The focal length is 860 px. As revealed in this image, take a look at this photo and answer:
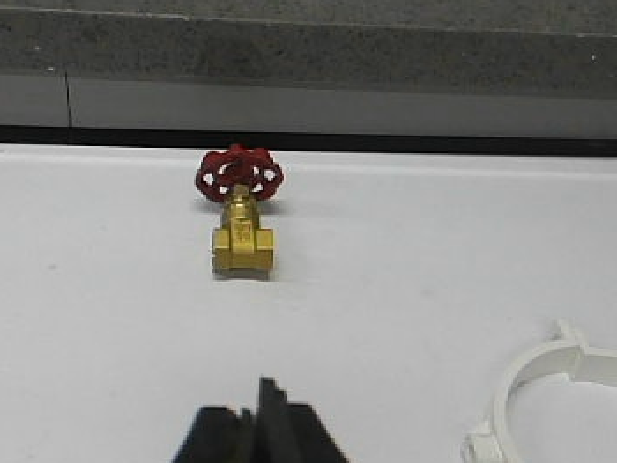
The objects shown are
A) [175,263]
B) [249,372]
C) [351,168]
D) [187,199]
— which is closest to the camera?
[249,372]

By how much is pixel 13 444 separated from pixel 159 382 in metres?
0.076

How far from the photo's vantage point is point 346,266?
508mm

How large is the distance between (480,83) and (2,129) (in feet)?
1.029

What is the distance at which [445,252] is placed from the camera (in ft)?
1.729

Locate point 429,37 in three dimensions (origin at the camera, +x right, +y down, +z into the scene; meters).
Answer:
(0.073, -0.117, 0.536)

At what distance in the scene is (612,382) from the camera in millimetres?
462

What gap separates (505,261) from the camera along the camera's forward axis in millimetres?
527

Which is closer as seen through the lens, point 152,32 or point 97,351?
point 97,351

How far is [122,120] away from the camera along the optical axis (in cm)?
57.4

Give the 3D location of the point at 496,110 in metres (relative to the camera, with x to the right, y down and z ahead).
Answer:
(0.126, -0.082, 0.599)

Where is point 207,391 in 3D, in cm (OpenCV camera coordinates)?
(-5.0, 8.0, 42.5)

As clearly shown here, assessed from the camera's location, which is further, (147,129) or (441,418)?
(147,129)

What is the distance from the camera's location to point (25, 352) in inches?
16.92

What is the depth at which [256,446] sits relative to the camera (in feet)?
0.392

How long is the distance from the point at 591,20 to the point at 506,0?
53 millimetres

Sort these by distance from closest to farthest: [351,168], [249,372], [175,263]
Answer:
[249,372], [175,263], [351,168]

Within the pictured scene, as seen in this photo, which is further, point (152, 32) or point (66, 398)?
point (152, 32)

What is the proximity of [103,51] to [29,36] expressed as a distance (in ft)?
0.143

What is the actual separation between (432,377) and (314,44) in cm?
21.5

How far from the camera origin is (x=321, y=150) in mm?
601

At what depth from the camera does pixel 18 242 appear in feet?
1.608

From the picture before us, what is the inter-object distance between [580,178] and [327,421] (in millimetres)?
281
